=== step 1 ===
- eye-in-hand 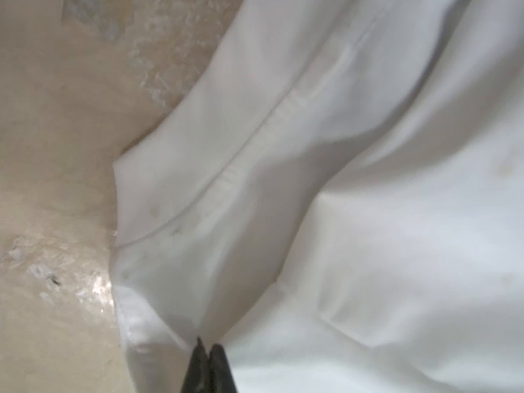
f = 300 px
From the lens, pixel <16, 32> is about 89 mm away.
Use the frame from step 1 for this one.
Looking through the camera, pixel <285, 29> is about 98 mm away.
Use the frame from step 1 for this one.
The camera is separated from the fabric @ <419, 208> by 95 mm.
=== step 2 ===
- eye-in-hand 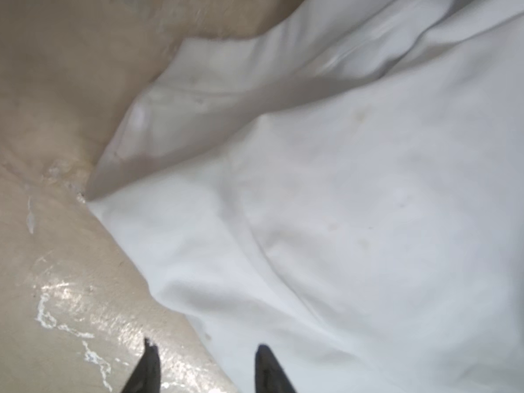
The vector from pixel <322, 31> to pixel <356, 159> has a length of 58 mm.
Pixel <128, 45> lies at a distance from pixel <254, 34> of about 63 mm.
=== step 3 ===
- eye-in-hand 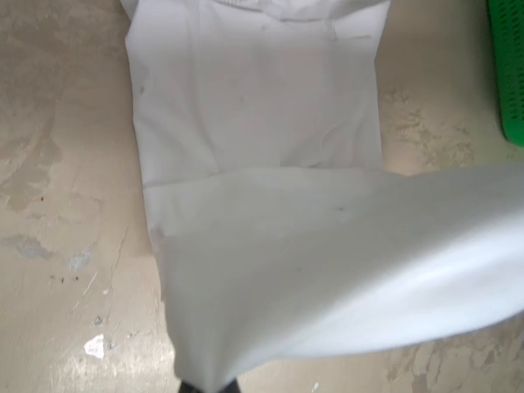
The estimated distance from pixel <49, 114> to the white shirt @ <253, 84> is 187 mm.
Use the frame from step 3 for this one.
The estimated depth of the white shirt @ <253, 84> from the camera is 297 mm.
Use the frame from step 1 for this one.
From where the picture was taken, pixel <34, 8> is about 89 mm away.
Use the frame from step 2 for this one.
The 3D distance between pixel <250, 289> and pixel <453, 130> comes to 121 mm.
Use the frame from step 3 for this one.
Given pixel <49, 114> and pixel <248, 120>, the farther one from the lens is pixel <248, 120>.
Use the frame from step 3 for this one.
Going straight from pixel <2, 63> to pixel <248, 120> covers 211 mm.
